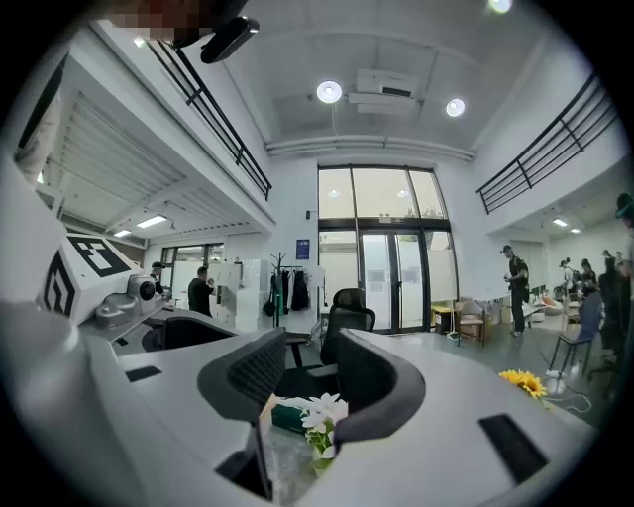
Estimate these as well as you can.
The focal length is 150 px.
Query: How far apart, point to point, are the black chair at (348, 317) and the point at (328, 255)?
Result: Straight line: 2.05 m.
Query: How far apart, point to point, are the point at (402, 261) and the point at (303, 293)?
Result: Straight line: 2.17 m.
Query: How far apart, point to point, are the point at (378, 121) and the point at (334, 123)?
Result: Straight line: 1.16 m.
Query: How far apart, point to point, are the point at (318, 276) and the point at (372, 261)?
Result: Straight line: 1.19 m.
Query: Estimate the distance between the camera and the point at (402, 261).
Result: 2.94 m from the camera.
